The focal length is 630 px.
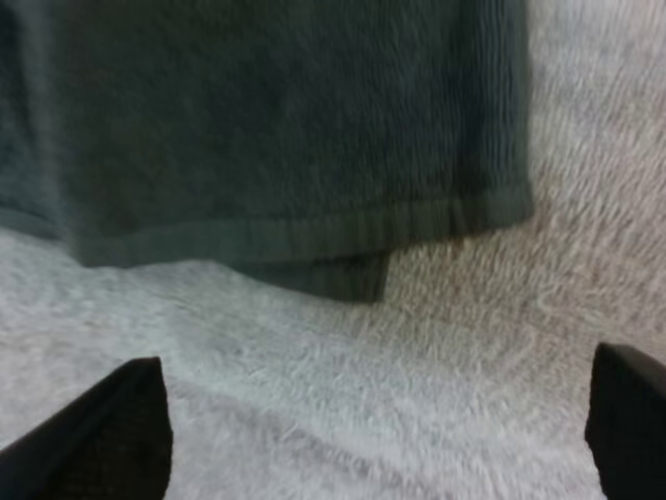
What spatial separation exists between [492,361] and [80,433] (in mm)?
150

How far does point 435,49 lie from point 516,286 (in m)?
0.081

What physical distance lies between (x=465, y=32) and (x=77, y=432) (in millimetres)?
172

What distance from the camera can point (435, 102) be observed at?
0.682 ft

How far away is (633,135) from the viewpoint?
19.7cm

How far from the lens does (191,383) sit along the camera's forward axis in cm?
22.8

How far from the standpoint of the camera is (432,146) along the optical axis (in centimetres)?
20.8

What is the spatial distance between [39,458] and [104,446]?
1.1 centimetres

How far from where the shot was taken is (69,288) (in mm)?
237

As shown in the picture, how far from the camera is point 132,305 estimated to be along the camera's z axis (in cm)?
23.2

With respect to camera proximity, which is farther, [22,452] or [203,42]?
[203,42]

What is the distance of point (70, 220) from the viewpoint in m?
0.234

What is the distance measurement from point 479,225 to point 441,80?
0.049 metres

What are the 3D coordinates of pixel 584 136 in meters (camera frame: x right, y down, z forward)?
(0.076, -0.038, 0.200)

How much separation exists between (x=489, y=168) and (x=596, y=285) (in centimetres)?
5.0

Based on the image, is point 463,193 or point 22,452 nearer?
point 22,452

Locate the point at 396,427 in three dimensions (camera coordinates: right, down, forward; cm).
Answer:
(1.9, 5.6, 21.3)

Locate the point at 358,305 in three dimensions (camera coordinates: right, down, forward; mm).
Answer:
(6, 16, 215)

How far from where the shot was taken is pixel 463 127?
0.206 meters

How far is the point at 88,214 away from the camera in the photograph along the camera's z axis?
0.233 m

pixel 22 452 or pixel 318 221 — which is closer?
pixel 22 452
